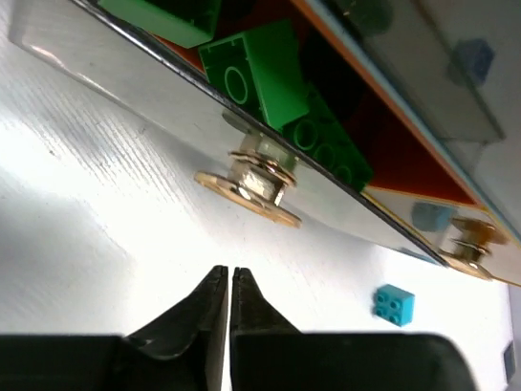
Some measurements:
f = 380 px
<question>If the cyan lego located at [392, 303] slid steadily rightward across the picture while the cream knob located at [250, 182] stayed put, would their side-to-side gap shrink at first?</question>
<answer>No.</answer>
<question>If someone pokes the right side of the cyan lego located at [392, 303] from the camera's perspective, does it slide farther or closer with respect to the cream knob located at [250, 182]?</question>
<answer>Closer.</answer>
<question>Would the cyan lego located at [392, 303] lead if the cyan lego located at [392, 303] and the cream knob located at [250, 182] got reeled in toward the camera together?</question>
<answer>No.</answer>
